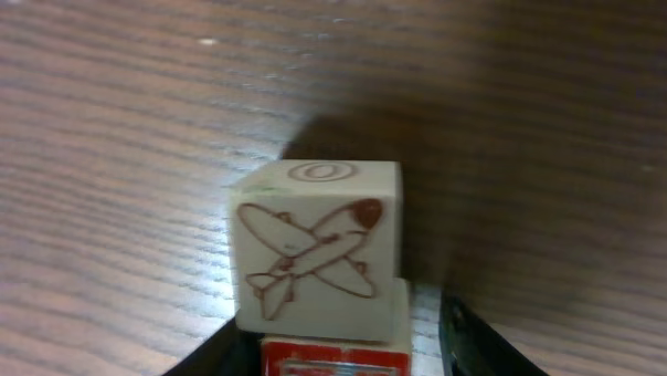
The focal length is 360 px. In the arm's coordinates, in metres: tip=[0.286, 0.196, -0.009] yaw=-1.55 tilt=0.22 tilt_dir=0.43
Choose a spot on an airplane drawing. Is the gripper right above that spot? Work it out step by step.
Airplane drawing: pixel (315, 249)
Spot straight below the gripper: (349, 329)
Offset right in the image ≈ -0.003 m
Offset up in the image ≈ 0.032 m
Image right, in the arm's axes = (cos(yaw), sin(yaw)) = (cos(-1.55), sin(-1.55)) = (0.021, -1.000)
Image up, in the arm's axes = (-sin(yaw), cos(yaw)) = (1.000, 0.021)
Move = offset right * image right + offset up * image up = -0.003 * (0.021, -1.000) + 0.032 * (1.000, 0.021) = (0.032, 0.004) m
Target = tip + move = (0.286, 0.196) + (0.032, 0.004) = (0.318, 0.200) m
Distance to move = sqrt(0.032^2 + 0.004^2) = 0.032 m
Lined up (within 0.02 m)? 0.032 >= 0.02, so no
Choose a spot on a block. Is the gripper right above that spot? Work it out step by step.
Block: pixel (315, 208)
Spot straight below the gripper: (349, 329)
Offset right in the image ≈ -0.003 m
Offset up in the image ≈ 0.040 m
Image right, in the arm's axes = (cos(yaw), sin(yaw)) = (cos(-1.55), sin(-1.55)) = (0.021, -1.000)
Image up, in the arm's axes = (-sin(yaw), cos(yaw)) = (1.000, 0.021)
Move = offset right * image right + offset up * image up = -0.003 * (0.021, -1.000) + 0.040 * (1.000, 0.021) = (0.040, 0.004) m
Target = tip + move = (0.286, 0.196) + (0.040, 0.004) = (0.326, 0.200) m
Distance to move = sqrt(0.040^2 + 0.004^2) = 0.040 m
Lined up (within 0.02 m)? 0.040 >= 0.02, so no
